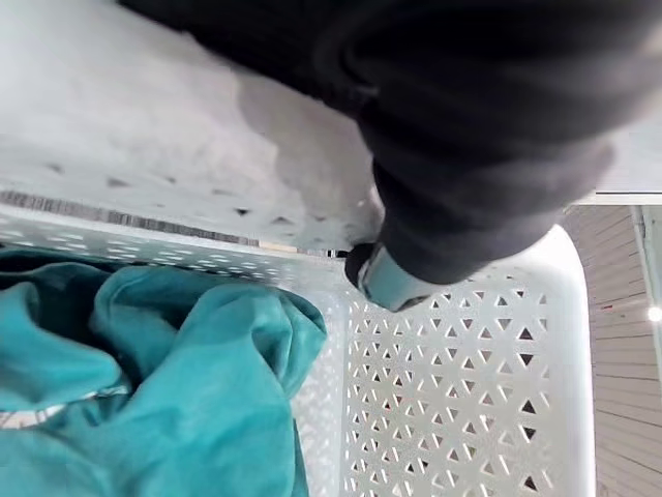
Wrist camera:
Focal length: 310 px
Q: depth check: the teal cloth located at column 167, row 384 vs the surface at column 178, row 213, which is farther
A: teal cloth located at column 167, row 384
Q: please estimate depth for the surface at column 579, row 288
Answer in m. No need to be exact. Just the number.
A: 0.13
Q: Could you work out the distance between the surface at column 550, row 218 and the surface at column 579, row 288, in m? No need to be exact. Just the number.
A: 0.08
